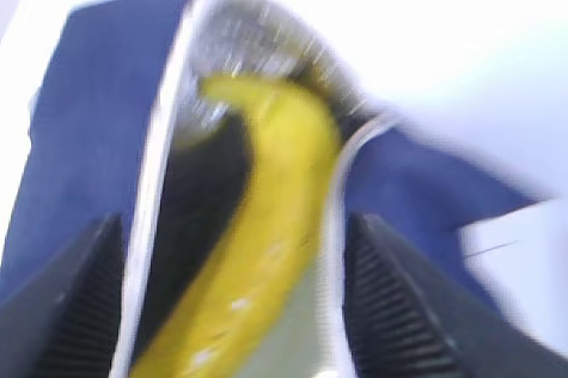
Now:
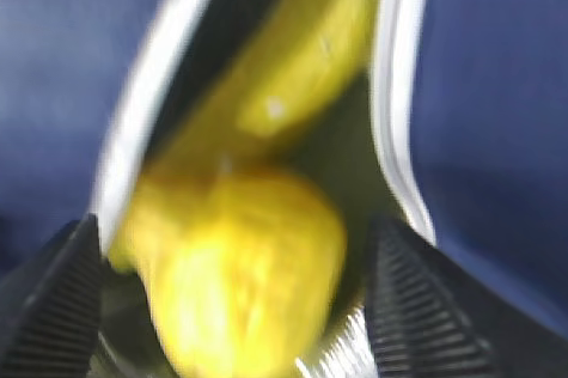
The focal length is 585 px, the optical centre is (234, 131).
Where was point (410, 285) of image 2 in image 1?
on the gripper
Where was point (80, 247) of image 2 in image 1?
on the gripper
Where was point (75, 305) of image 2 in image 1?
on the gripper
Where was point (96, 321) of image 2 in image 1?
on the gripper
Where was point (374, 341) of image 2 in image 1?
on the gripper
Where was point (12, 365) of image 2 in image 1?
on the gripper
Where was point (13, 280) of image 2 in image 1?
on the gripper
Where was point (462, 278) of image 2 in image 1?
on the gripper
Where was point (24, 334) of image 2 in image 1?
on the gripper
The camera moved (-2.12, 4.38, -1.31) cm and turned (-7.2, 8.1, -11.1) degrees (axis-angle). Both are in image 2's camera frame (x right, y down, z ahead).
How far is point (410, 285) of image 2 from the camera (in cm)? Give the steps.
Match in image 1: it moves with the camera, so can't triangulate
Estimated depth ~ 9.5 cm
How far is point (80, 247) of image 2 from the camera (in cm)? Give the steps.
Match in image 1: it moves with the camera, so can't triangulate
Estimated depth ~ 10.3 cm
